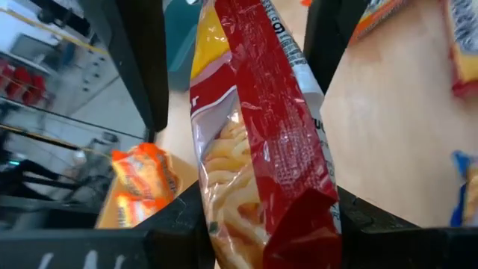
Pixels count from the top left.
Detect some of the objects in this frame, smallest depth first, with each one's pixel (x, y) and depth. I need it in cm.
1. red yellow snack packet: [268, 190]; 5.9 cm
2. orange snack packet: [146, 169]; 34.9 cm
3. orange snack packet: [132, 210]; 35.1 cm
4. red chair: [22, 78]; 411.3 cm
5. red chair: [34, 93]; 425.3 cm

